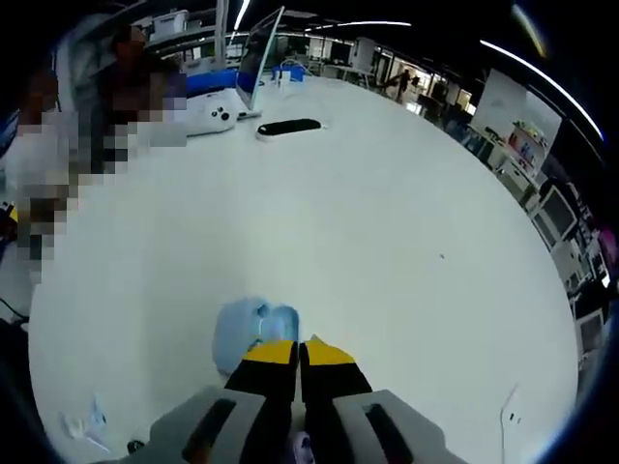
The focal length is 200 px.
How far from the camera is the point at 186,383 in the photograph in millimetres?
100

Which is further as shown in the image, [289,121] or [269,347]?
[289,121]

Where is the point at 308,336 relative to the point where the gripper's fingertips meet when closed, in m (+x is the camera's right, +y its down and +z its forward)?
(-0.007, 0.009, 0.004)

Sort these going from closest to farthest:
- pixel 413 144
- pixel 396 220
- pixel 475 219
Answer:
1. pixel 396 220
2. pixel 475 219
3. pixel 413 144

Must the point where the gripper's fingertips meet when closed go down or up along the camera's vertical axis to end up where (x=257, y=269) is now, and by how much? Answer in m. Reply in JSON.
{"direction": "up", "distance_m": 0.036}

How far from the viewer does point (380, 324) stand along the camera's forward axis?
0.141m

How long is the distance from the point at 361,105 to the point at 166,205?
62.9 cm

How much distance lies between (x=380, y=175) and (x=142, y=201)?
32.2cm

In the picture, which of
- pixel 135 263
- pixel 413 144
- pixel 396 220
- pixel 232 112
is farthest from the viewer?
pixel 413 144

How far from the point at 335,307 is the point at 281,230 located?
3.30 inches

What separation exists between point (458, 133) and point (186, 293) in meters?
4.633

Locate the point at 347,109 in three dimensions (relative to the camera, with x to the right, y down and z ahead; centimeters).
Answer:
(12.6, -37.5, 46.7)

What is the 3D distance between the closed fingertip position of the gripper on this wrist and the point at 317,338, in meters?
0.011

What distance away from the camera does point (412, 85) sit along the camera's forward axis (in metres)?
3.156

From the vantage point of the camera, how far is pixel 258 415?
4.7 centimetres

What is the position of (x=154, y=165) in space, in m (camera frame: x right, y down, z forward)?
(-0.232, -0.124, 0.242)

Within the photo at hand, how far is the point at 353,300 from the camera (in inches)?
5.99

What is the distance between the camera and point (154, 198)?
7.80 inches

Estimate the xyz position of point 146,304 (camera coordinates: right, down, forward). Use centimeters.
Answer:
(-12.8, 5.0, 12.7)

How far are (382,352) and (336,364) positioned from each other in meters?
0.070

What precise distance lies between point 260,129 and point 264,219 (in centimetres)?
19.0

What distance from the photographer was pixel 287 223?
0.629ft

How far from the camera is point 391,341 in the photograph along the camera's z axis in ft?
0.437

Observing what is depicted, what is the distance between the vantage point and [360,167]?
10.60 inches

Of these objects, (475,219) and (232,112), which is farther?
(232,112)

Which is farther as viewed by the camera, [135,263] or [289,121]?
[289,121]

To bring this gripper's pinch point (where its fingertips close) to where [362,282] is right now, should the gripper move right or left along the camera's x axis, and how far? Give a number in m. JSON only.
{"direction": "right", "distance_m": 0.038}
